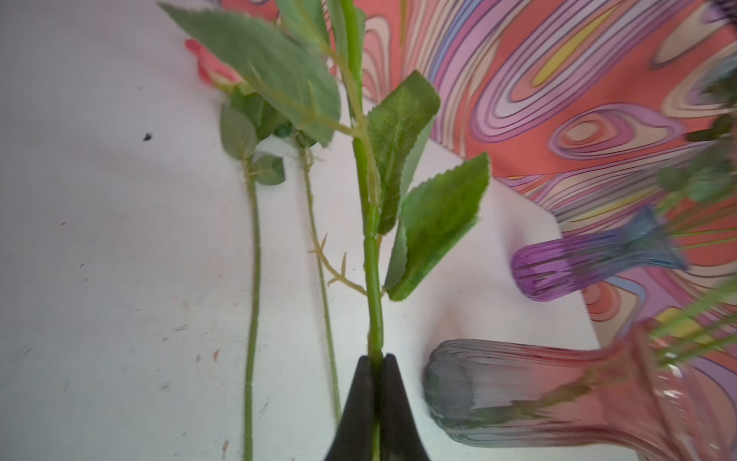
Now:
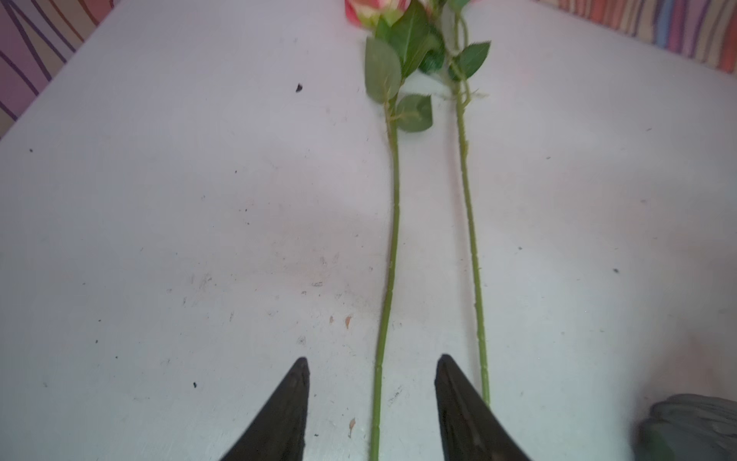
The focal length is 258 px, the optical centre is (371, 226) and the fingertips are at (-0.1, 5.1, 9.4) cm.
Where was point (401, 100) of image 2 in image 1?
[257, 159]
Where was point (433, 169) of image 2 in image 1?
[287, 215]
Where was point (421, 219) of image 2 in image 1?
[279, 256]
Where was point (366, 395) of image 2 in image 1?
[238, 415]
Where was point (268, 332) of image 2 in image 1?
[122, 388]
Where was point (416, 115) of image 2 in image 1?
[271, 172]
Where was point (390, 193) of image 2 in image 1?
[251, 236]
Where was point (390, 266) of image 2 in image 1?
[254, 298]
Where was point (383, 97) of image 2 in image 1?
[240, 155]
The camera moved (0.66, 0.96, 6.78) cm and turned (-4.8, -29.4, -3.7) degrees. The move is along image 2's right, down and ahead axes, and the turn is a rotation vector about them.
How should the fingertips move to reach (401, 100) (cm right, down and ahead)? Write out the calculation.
In image 1: (257, 159)
Lens distortion: small, but non-square pixels can throw off triangulation
Depth by eye ≈ 24.3 cm
Right of the camera ≈ 2.9 cm
Down from the camera ≈ -11.1 cm
Offset = (right, down, depth) − fingertips = (2.9, -11.1, 24.3) − (-0.1, 5.1, 9.4) = (3.0, -16.2, 14.9) cm
Between the fingers? no
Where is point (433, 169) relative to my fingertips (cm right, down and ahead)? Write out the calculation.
In image 1: (287, 215)
Lens distortion: small, but non-square pixels can throw off triangulation
Depth by eye ≈ 23.9 cm
Right of the camera ≈ 5.8 cm
Down from the camera ≈ -4.9 cm
Offset = (right, down, depth) − fingertips = (5.8, -4.9, 23.9) − (-0.1, 5.1, 9.4) = (5.9, -10.0, 14.5) cm
Between the fingers? no
